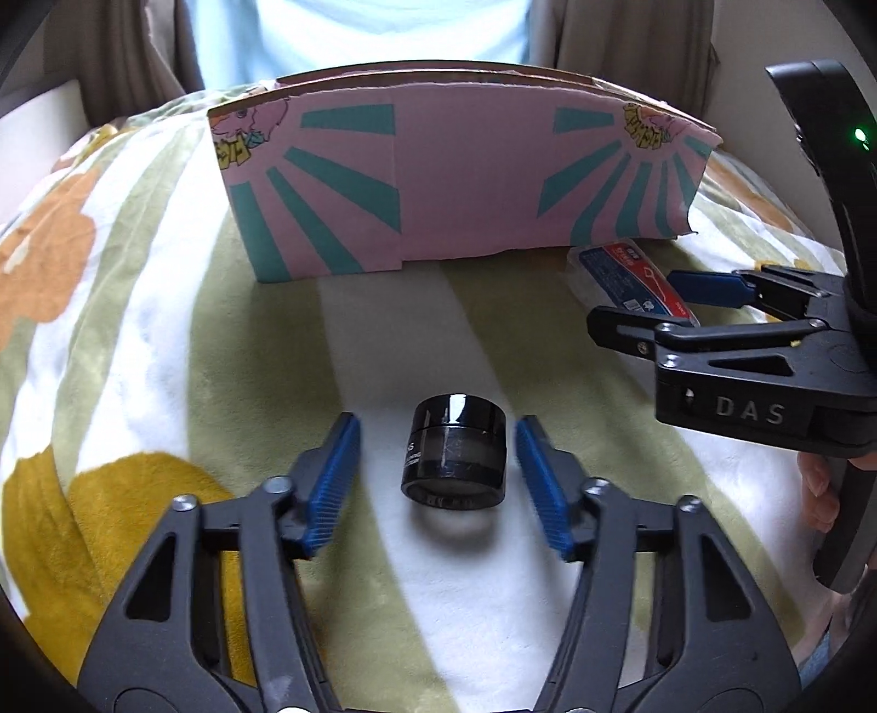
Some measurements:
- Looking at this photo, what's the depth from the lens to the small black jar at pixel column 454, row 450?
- About 0.100 metres.
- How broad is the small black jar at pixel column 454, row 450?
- It measures about 0.034 metres.
